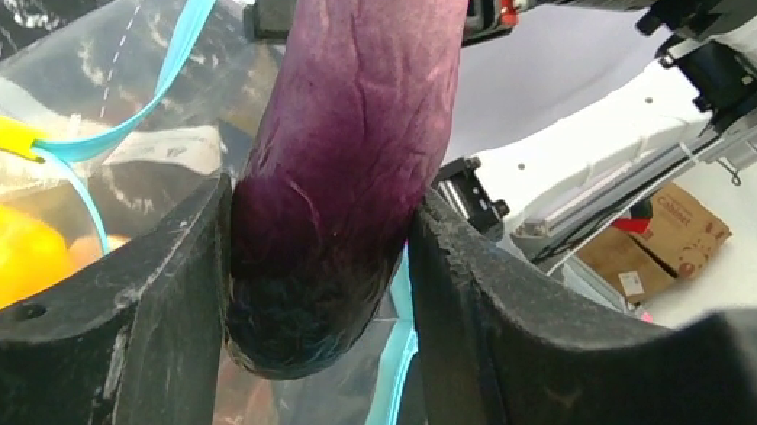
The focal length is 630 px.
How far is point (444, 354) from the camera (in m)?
0.101
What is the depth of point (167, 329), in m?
0.088
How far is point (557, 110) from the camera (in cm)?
79.9
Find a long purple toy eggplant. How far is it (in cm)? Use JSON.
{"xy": [354, 131], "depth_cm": 11.4}
